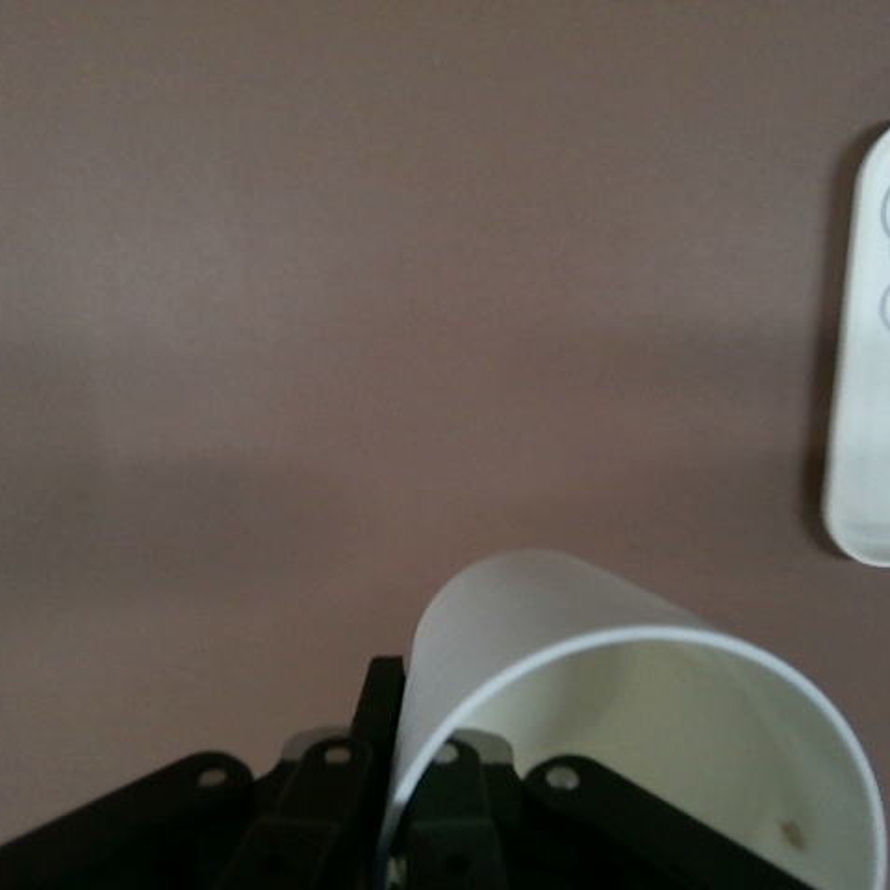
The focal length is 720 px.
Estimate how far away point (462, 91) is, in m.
0.341
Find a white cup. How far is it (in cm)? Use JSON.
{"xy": [547, 653], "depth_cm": 10.9}
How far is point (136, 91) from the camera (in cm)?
34.2
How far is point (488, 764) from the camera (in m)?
0.124
